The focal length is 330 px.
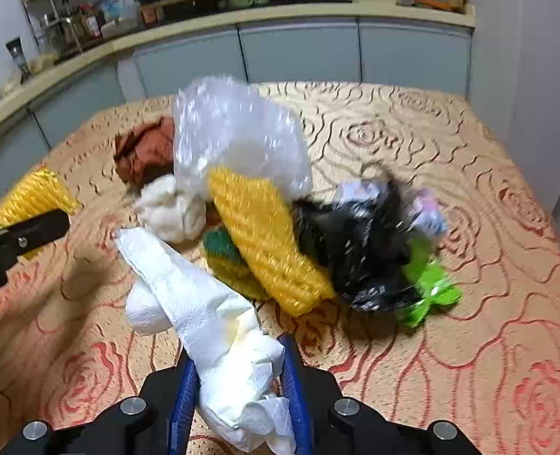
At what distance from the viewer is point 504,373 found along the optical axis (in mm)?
133

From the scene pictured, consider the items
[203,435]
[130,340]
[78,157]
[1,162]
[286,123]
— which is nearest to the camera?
[203,435]

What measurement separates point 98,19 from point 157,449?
157.0cm

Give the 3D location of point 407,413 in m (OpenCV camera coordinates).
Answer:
(0.063, 0.084, 0.128)

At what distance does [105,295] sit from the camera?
199 millimetres

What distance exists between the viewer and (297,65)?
3.094ft

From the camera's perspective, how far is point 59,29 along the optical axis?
900 mm

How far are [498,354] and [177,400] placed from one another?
0.544 ft

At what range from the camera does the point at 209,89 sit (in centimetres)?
17.7

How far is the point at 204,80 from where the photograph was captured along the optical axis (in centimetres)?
18.9

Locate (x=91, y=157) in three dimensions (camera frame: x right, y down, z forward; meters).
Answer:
(-0.246, -0.100, 0.379)

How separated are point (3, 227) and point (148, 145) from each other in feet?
0.544

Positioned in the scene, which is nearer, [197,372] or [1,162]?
[197,372]

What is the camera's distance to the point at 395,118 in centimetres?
36.0

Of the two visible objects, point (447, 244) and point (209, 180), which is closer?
point (209, 180)

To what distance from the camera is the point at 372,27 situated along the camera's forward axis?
0.838 meters

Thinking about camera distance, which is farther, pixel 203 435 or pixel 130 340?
pixel 130 340

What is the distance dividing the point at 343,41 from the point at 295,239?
0.954 meters

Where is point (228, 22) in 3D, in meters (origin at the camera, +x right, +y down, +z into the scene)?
(-0.134, -0.636, 0.859)

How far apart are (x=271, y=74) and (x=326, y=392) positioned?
40.74 inches

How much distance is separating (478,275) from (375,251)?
10.3cm

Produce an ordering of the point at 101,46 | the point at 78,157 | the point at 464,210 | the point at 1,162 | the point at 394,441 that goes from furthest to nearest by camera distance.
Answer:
1. the point at 101,46
2. the point at 1,162
3. the point at 78,157
4. the point at 464,210
5. the point at 394,441

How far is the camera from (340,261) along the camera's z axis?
0.451 feet
